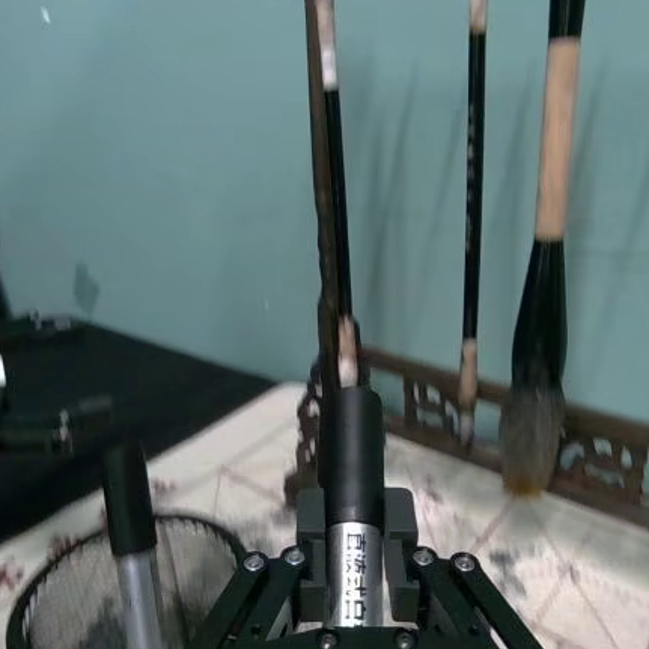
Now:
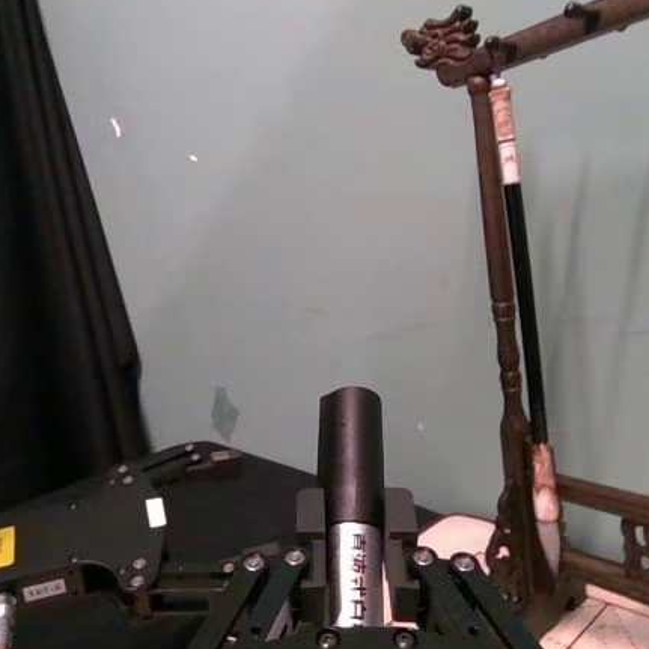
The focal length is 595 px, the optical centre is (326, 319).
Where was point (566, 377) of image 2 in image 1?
[388, 264]
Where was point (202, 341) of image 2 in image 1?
[61, 214]
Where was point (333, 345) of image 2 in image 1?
[190, 226]
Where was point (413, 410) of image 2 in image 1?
[260, 289]
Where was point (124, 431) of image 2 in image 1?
out of view
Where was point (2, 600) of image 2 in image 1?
out of view
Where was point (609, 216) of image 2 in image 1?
[430, 123]
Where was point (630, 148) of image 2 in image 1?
[450, 62]
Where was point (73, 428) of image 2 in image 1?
out of view
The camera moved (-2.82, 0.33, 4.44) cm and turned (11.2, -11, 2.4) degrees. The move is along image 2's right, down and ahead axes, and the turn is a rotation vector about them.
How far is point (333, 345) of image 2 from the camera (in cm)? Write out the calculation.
In image 1: (190, 226)
Lens distortion: small
Without the rotation = (190, 226) rotated by (-11.2, 11, -2.4) degrees = (306, 347)
Shift in x = 306 - 333 = -27 px
Pixels from centre = 306 - 326 = -20 px
Depth = (focal length * move right - pixels from centre * move ahead) / shift = (595 * (-2.82) - (-20) * 4.44) / (-27) = (-1677.9 - (-88.8)) / (-27) = -1589.1 / (-27) = 58.9 cm
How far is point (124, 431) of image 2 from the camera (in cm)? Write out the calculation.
In image 1: out of view, so can't triangulate
Depth ≈ 88.4 cm
